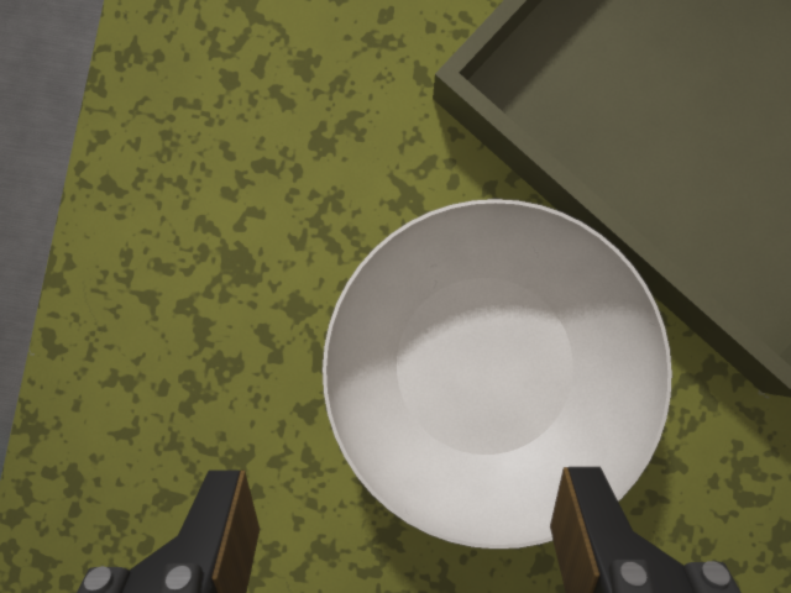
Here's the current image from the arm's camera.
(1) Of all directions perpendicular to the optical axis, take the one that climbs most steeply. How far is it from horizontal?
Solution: approx. 4 deg
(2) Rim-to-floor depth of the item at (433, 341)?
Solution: approx. 2.6 cm
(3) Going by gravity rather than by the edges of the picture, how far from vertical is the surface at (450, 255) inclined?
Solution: approx. 49 deg
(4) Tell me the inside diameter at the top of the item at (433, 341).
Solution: approx. 9.9 cm
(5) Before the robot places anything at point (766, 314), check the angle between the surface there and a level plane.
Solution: approx. 0 deg
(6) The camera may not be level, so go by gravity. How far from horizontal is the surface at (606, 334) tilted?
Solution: approx. 43 deg
